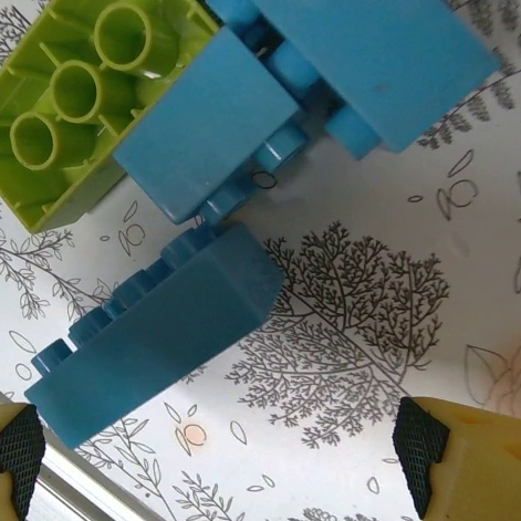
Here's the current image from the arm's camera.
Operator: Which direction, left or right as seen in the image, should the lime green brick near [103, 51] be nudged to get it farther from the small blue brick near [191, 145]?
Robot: left
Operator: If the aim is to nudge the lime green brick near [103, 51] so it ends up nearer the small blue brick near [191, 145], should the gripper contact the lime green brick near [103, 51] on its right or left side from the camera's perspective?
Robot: left
